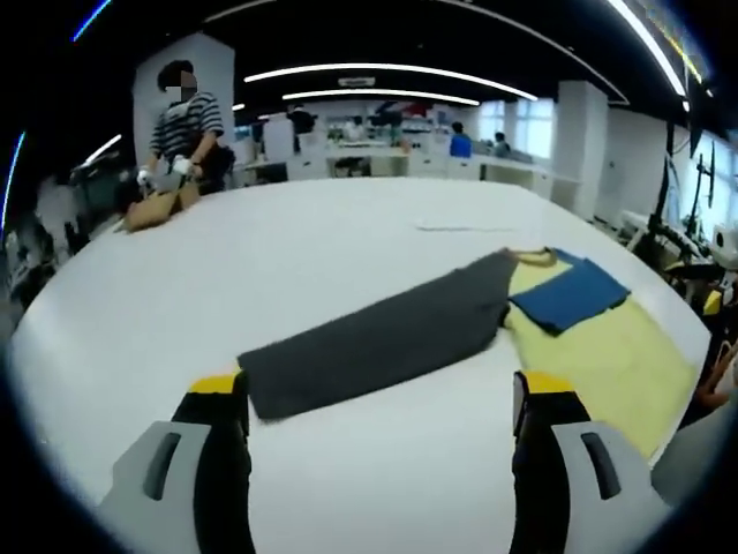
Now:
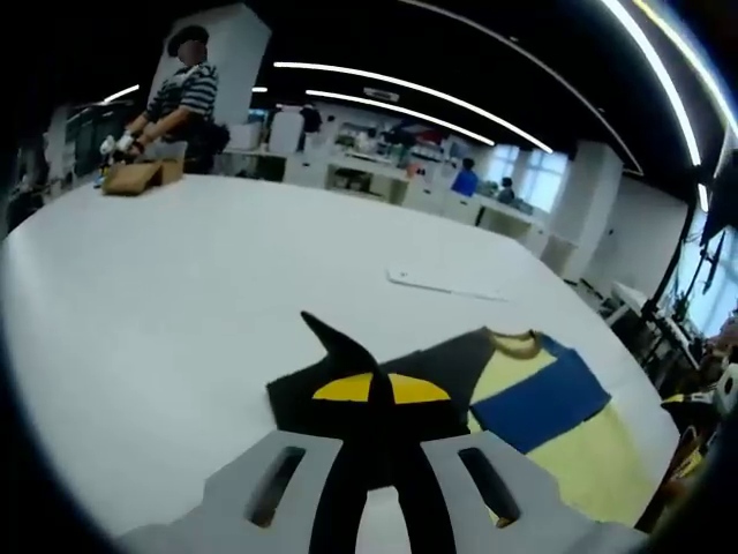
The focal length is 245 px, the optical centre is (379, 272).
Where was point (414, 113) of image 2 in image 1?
[394, 92]
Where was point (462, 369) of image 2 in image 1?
[496, 276]
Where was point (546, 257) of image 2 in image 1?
[555, 200]
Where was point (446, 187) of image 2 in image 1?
[444, 154]
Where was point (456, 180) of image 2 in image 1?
[451, 146]
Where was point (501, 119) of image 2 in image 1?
[480, 78]
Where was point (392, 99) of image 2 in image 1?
[369, 84]
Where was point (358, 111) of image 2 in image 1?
[338, 103]
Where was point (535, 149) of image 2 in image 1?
[520, 99]
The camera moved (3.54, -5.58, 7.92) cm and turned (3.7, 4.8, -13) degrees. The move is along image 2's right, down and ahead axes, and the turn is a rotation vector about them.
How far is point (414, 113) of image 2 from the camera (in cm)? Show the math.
Same point in image 1: (394, 92)
Lens distortion: too large to triangulate
Depth by eye ≈ 532.7 cm
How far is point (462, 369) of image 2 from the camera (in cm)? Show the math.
Same point in image 1: (496, 276)
Lens distortion: too large to triangulate
Depth by eye ≈ 27.6 cm
